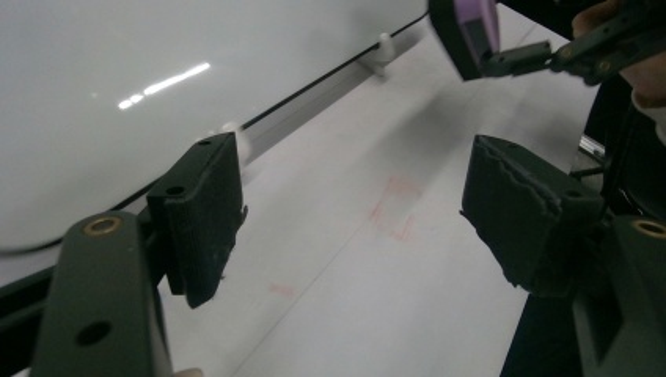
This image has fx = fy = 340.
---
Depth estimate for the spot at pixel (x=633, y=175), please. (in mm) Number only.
730
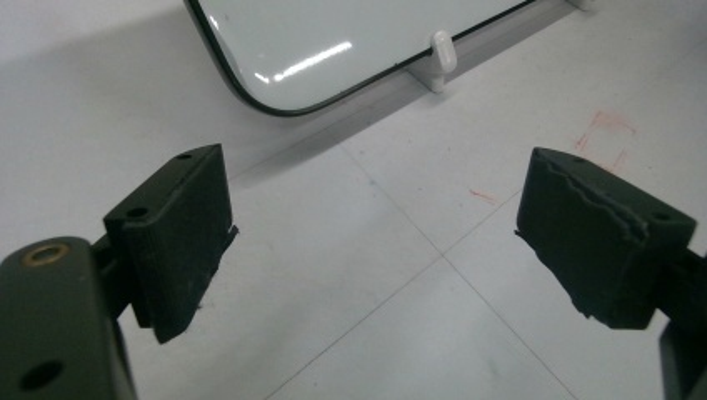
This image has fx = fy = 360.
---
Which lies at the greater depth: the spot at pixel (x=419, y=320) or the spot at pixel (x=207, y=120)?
spot at pixel (x=207, y=120)
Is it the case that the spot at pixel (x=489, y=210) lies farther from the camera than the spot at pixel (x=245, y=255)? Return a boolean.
True
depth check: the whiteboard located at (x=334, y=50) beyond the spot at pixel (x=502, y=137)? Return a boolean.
False
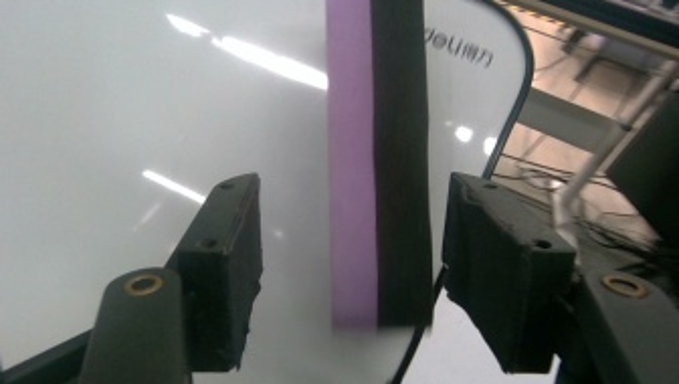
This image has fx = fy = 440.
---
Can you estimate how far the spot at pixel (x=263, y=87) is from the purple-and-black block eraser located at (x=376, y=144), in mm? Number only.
68
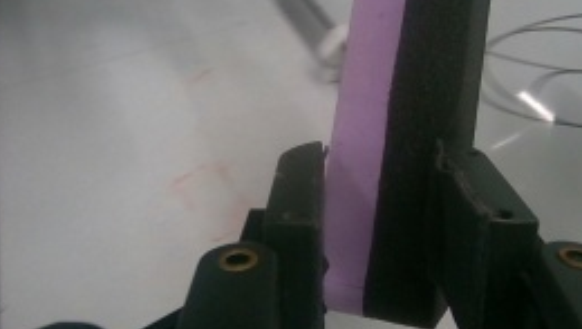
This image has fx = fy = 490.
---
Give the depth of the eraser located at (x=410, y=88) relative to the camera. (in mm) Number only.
94
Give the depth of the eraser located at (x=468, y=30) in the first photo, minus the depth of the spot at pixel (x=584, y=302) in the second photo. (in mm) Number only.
124
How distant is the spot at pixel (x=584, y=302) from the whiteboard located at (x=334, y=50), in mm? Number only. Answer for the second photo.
144
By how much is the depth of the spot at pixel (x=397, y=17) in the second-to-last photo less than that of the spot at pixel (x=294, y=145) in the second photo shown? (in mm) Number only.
76
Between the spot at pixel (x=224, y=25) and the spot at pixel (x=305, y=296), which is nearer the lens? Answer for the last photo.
spot at pixel (x=305, y=296)
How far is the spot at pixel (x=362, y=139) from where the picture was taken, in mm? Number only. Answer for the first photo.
257
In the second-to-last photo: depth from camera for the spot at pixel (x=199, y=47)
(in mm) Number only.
178
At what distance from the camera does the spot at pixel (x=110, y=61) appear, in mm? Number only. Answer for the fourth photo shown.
319
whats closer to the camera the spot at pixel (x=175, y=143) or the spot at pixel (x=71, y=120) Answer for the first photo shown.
spot at pixel (x=71, y=120)
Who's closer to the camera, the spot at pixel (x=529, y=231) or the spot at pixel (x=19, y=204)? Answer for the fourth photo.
spot at pixel (x=529, y=231)
